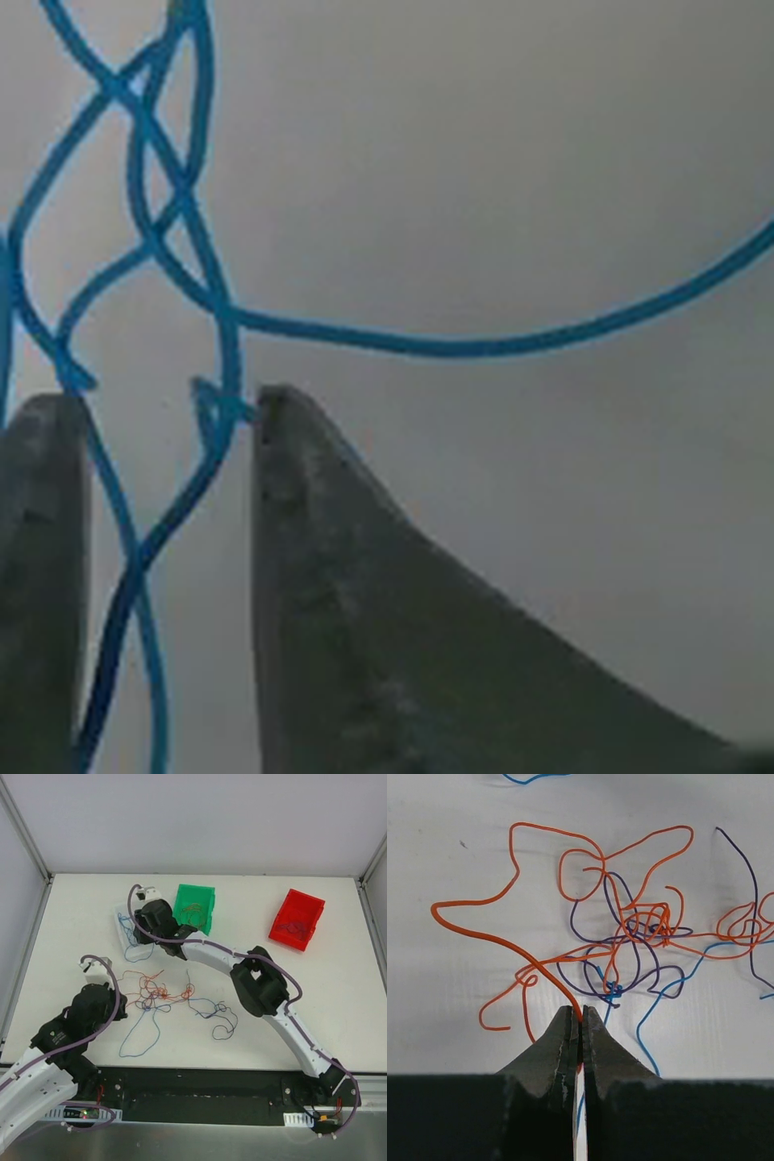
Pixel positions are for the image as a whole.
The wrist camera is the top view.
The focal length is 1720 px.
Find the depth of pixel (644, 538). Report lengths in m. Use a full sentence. The z-distance from the camera to pixel (644, 538) is 0.183 meters.
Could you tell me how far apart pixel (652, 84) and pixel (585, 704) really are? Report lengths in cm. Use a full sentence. The distance from pixel (652, 84) to pixel (585, 704) is 11.2 centimeters.
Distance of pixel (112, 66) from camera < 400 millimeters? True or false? true
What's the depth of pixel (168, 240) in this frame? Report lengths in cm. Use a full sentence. The camera is separated from pixel (168, 240) by 19.6 centimeters.
